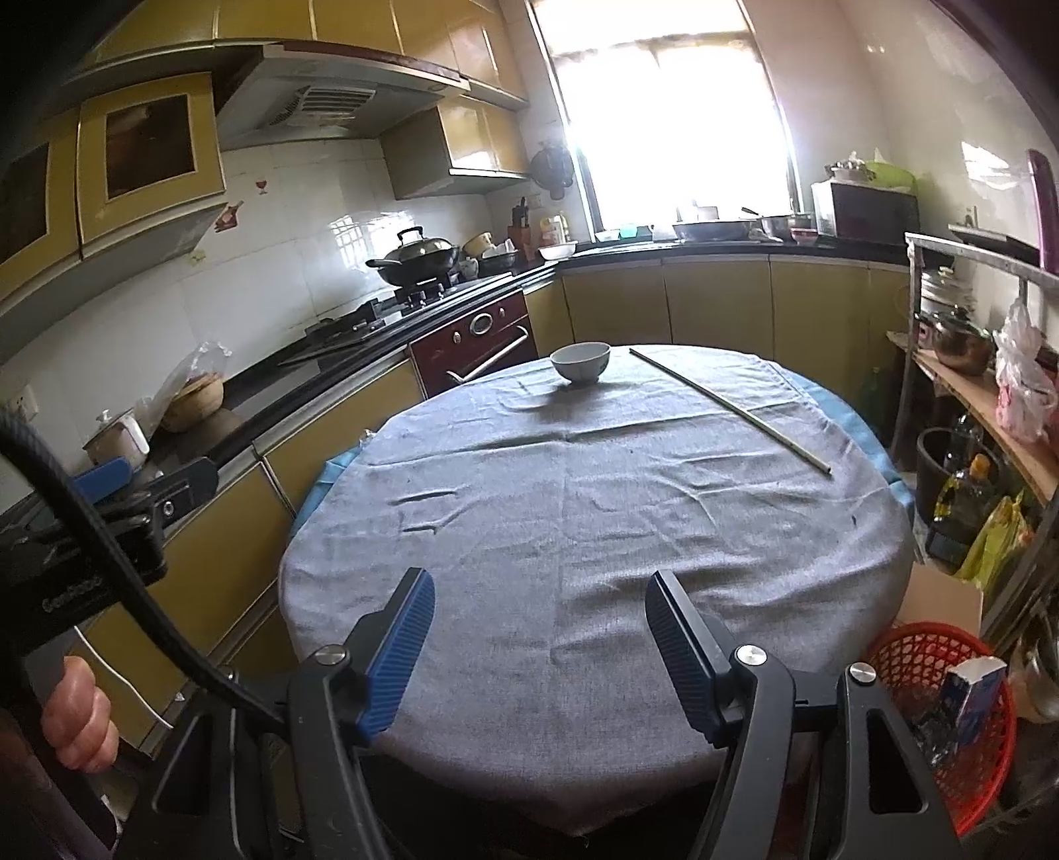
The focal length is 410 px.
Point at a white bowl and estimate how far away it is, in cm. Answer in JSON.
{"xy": [581, 362], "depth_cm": 70.4}
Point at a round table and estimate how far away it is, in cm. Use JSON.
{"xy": [596, 530], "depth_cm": 41.0}
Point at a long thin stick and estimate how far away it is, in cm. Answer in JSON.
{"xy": [784, 441], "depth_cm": 45.2}
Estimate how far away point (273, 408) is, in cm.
57.1
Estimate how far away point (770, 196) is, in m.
1.463
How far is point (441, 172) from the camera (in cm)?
126.6
